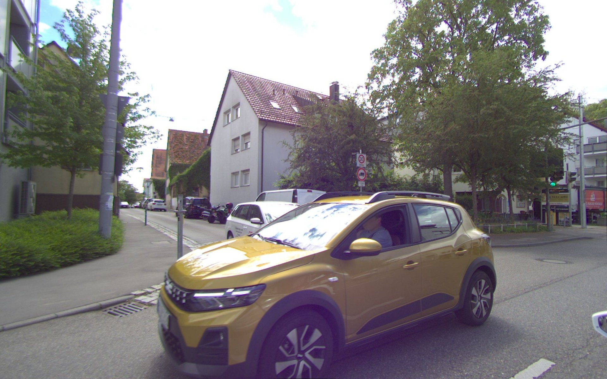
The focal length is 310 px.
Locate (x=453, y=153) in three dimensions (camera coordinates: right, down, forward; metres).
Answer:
(6.68, -1.65, 14.08)

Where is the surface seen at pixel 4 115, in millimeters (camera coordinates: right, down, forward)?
(-11241, -2750, 11632)

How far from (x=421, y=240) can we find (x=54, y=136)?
1285 centimetres

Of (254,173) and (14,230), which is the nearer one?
(14,230)

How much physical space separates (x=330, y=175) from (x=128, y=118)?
1101 centimetres

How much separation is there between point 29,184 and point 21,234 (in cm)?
797

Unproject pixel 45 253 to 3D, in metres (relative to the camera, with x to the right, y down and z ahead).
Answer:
(-5.56, 1.27, 6.66)

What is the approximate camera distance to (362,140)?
14721 mm

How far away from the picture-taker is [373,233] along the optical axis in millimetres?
2938

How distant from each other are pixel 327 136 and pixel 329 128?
2551 millimetres

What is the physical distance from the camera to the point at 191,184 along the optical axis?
130 ft

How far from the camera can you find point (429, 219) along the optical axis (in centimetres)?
358

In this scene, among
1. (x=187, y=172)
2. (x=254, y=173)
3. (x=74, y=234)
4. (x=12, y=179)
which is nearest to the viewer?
(x=74, y=234)

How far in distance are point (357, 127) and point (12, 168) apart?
1516 centimetres

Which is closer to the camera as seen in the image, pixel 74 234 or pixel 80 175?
pixel 74 234

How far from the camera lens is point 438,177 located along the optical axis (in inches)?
1046

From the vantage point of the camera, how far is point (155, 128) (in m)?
12.5

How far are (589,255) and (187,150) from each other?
47.8 metres

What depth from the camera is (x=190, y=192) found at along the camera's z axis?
39.3m

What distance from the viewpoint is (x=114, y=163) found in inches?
352

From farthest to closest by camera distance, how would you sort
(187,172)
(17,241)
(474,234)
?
(187,172) → (17,241) → (474,234)

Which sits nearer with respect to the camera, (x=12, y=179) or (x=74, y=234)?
(x=74, y=234)

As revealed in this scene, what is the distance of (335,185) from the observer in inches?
665
